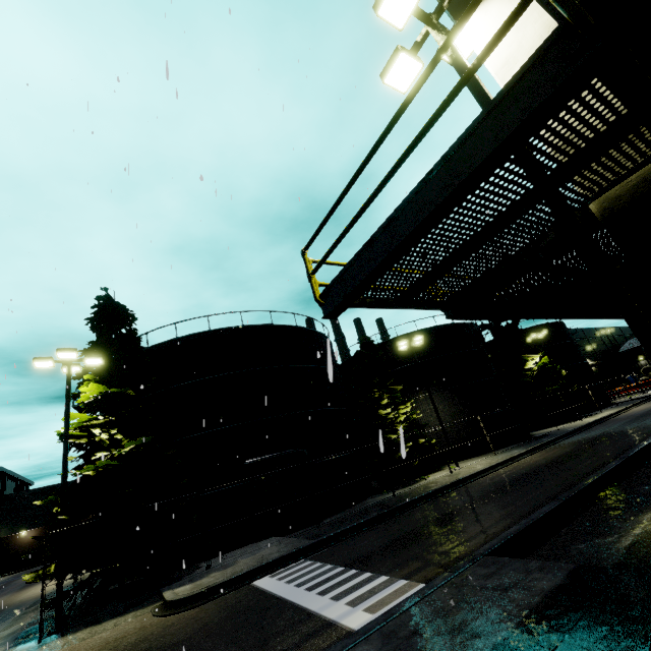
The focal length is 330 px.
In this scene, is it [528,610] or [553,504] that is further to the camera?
[553,504]

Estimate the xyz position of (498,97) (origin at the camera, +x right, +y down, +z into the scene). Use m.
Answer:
(1.45, -1.91, 2.72)

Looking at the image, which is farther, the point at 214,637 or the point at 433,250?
the point at 214,637

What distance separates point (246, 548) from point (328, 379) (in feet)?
37.6

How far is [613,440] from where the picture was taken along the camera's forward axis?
17672 mm

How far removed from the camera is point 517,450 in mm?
24906

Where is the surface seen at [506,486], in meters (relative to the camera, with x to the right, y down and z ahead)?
(7.86, 7.02, 14.16)

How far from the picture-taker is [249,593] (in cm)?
980

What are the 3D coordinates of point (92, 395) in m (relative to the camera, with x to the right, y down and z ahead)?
(-11.03, 3.29, 15.38)

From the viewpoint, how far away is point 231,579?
10883 millimetres

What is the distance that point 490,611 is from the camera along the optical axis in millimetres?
4949

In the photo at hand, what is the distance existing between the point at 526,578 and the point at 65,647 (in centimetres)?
1299

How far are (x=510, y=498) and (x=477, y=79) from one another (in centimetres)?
1313

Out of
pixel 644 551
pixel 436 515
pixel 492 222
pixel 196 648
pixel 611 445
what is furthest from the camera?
pixel 611 445

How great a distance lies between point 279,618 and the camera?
748 cm

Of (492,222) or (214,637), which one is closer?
(492,222)

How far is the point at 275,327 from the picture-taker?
73.9ft

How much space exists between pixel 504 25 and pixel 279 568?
14276mm

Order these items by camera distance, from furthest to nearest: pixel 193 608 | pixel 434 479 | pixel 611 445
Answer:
pixel 434 479 > pixel 611 445 > pixel 193 608

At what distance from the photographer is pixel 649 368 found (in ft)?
210

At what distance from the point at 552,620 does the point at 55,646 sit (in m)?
13.8

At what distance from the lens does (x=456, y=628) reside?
4.79 m

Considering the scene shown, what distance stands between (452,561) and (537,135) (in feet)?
29.5
